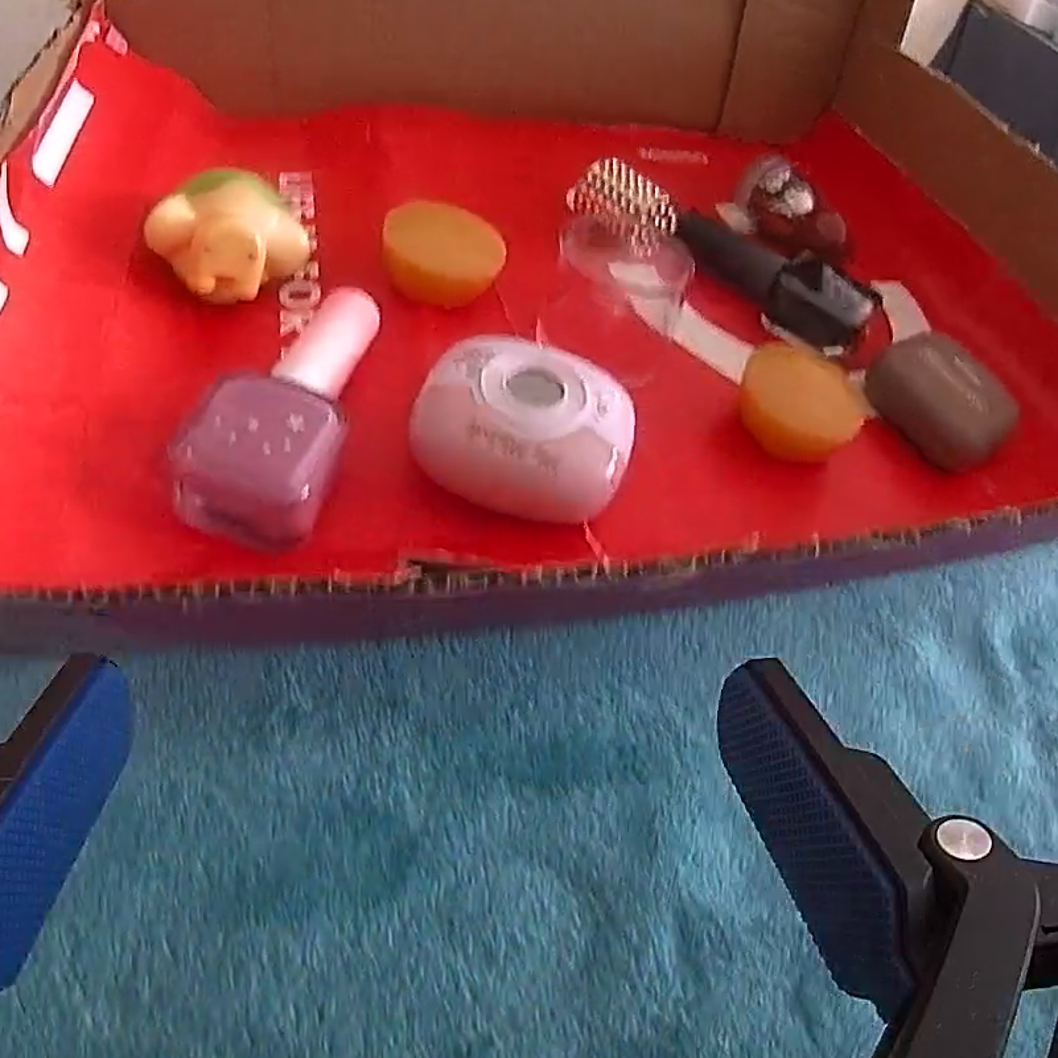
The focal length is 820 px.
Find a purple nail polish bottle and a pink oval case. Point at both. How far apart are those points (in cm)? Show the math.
Purple nail polish bottle: at (262, 447), depth ≈ 17.3 cm
Pink oval case: at (519, 427), depth ≈ 17.7 cm
Offset across the image ≈ 5.6 cm
Depth offset = 17.7 - 17.3 = 0.4 cm
Total distance = √(offset across the image² + depth offset²) = √(5.6² + 0.4²) = 5.6 cm
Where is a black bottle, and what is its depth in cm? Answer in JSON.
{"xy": [790, 275], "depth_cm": 24.6}
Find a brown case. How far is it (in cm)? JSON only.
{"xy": [942, 400], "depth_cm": 21.2}
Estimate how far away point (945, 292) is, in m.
0.281
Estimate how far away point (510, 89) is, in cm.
33.9
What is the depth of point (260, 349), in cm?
22.5
